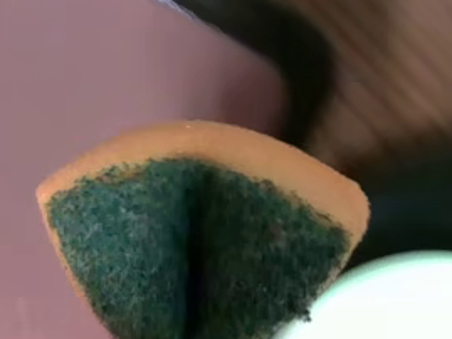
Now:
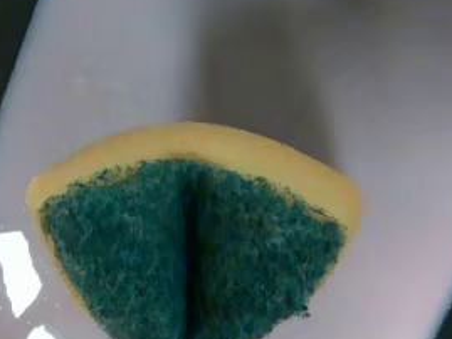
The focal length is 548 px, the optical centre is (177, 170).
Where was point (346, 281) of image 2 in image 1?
hidden
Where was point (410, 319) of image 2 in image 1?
hidden
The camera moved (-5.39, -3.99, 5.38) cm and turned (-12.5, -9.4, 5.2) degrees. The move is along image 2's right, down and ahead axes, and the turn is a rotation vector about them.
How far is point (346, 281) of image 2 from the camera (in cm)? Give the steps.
Match in image 1: hidden, so can't triangulate
Estimated depth ≈ 19.1 cm
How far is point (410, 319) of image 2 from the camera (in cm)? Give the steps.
Match in image 1: hidden, so can't triangulate
Estimated depth ≈ 19.3 cm
